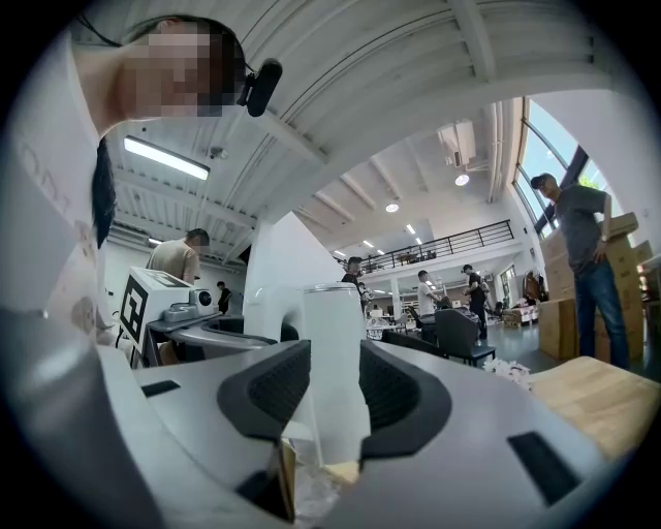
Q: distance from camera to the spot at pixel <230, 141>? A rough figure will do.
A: Approx. 4 feet.
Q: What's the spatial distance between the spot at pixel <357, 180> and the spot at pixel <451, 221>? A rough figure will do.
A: Approx. 14 feet.
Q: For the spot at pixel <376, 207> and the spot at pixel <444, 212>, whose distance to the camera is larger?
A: The spot at pixel <376, 207>.
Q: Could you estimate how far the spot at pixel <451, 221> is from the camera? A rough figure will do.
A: Approx. 17 feet.
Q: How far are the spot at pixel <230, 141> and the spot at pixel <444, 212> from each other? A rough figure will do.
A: Approx. 24 feet.
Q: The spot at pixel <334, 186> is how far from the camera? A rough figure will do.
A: Approx. 20 feet.
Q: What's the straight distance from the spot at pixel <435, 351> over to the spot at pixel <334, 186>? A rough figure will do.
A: Approx. 21 feet.
